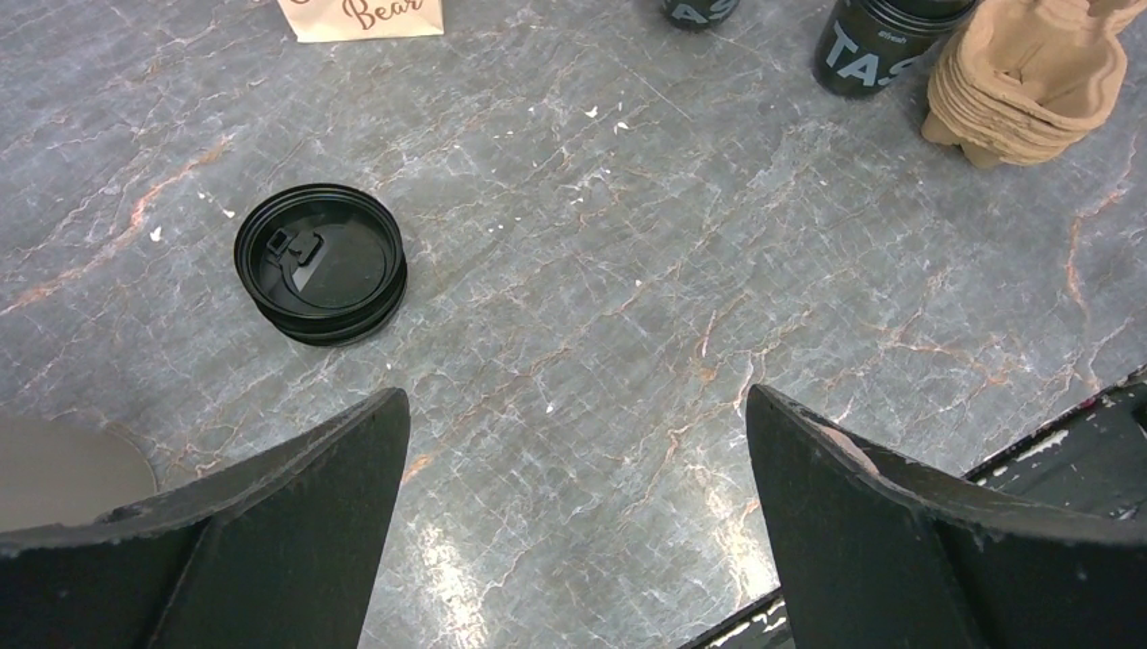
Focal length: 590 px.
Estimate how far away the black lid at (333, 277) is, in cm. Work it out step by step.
Actual size ≈ 10.0 cm
Opposite edges: (284, 191), (366, 334)
Size in pixels = √((366 − 284)² + (334 − 191)²) = 165 px
Distance from the camera = focal length × actual size / size in pixels = 590 × 10.0 / 165 = 35.8 cm
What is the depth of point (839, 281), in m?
0.420
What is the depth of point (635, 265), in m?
0.411
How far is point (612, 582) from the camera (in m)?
0.349
